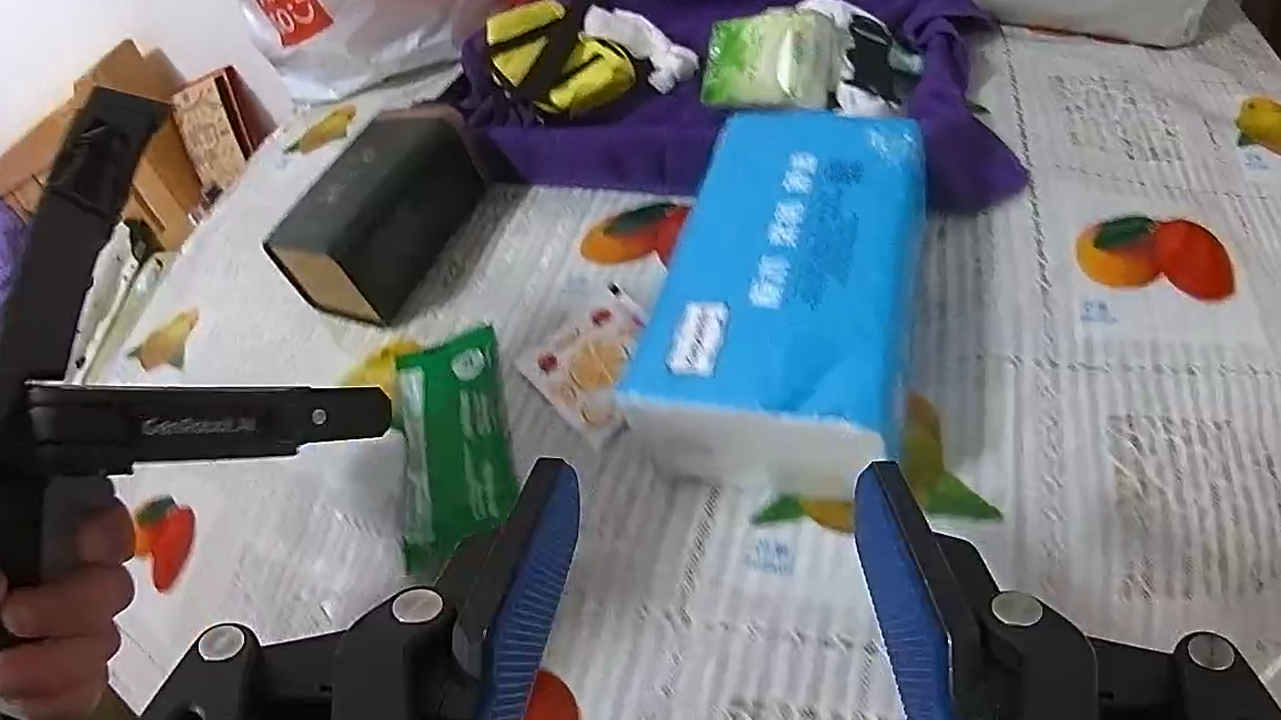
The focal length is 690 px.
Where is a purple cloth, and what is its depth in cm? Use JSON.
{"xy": [629, 149], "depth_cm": 35.6}
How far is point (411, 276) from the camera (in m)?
0.357
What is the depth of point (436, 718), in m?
0.061
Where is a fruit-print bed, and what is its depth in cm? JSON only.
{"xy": [1201, 324], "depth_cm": 24.5}
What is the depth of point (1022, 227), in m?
0.302
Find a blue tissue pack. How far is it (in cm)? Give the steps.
Position in the image: (786, 279)
Edges: (663, 282), (913, 312)
Apparent size = sqrt((913 - 663)^2 + (312 - 282)^2) = 252 px
Real size ≈ 8.8 cm
Depth = focal length * real size / apparent size = 690 * 8.8 / 252 = 24.1 cm
